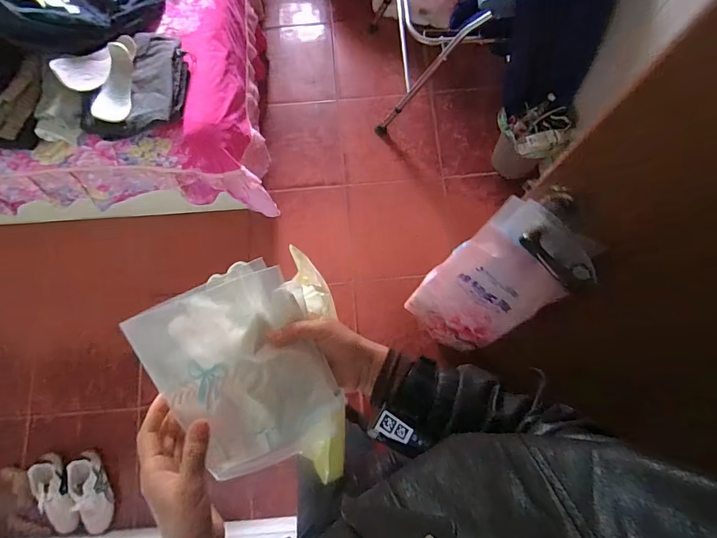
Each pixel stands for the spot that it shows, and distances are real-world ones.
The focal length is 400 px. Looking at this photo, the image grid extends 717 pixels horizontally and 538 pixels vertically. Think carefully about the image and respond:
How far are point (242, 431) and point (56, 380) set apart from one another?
55.54 inches

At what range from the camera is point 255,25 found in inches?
59.95

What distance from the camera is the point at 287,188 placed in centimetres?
155.7

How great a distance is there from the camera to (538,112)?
132.1cm

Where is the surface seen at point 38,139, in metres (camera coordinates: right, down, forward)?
(-0.846, -0.341, 1.062)

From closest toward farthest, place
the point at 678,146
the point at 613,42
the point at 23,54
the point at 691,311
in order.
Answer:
1. the point at 678,146
2. the point at 691,311
3. the point at 23,54
4. the point at 613,42

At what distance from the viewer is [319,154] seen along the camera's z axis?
1580 millimetres

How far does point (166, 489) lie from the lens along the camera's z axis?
37.1 centimetres

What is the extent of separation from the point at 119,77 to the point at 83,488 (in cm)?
123.2

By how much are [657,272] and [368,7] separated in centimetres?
169.1

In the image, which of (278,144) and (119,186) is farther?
(278,144)

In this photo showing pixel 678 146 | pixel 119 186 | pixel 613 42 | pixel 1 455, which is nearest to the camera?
pixel 678 146

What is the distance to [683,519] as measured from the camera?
19.9 centimetres

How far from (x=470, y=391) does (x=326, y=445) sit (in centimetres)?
20.7

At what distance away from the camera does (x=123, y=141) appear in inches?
42.45

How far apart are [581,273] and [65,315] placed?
1702 mm

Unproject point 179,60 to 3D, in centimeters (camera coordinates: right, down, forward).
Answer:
(-48.6, -56.5, 109.2)

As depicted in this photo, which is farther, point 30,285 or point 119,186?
point 30,285

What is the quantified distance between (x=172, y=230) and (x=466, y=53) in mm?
1366

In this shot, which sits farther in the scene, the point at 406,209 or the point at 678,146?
the point at 406,209

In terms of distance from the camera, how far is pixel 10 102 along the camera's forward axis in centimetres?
100.7

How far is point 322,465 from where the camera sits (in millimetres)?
524

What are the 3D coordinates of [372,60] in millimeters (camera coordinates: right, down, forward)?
(59, -892, 1719)
